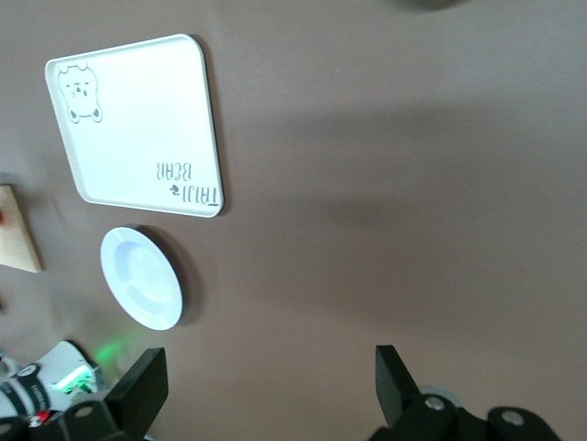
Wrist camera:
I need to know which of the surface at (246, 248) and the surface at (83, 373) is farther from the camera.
the surface at (83, 373)
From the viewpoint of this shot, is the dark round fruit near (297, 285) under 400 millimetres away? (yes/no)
no dark round fruit in this image
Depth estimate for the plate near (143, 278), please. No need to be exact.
718 millimetres
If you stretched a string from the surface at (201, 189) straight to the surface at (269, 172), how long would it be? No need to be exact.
135 millimetres
